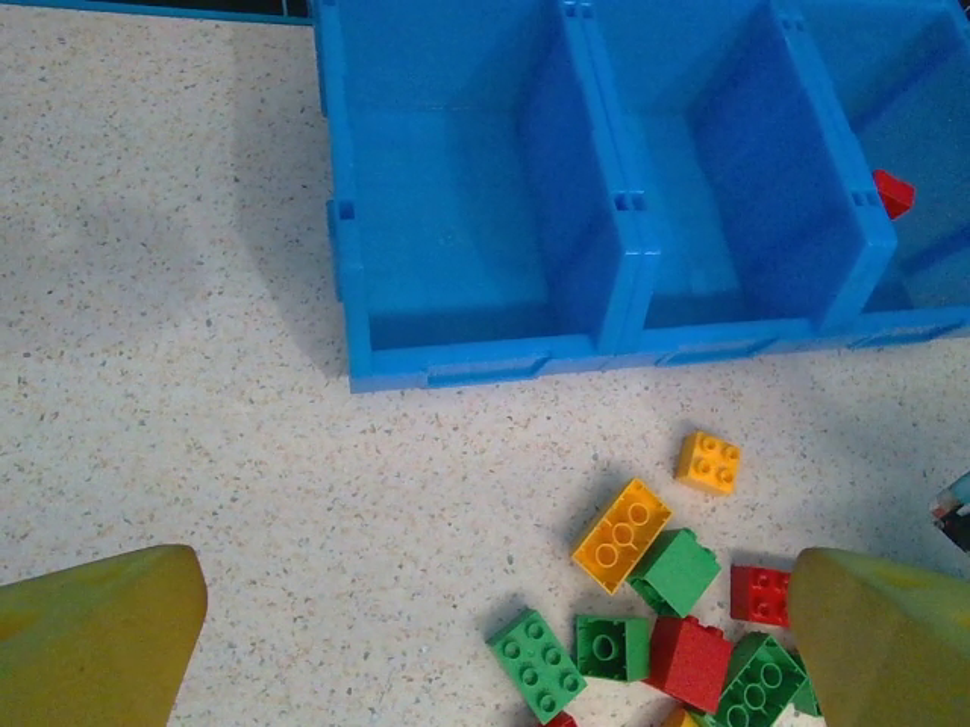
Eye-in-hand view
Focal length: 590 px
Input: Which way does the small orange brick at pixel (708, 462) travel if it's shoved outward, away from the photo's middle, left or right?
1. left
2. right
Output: 2.
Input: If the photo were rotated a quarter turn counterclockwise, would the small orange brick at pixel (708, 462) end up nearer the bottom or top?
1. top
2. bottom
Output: 1.
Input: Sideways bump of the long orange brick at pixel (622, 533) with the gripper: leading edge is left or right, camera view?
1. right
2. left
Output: 1.
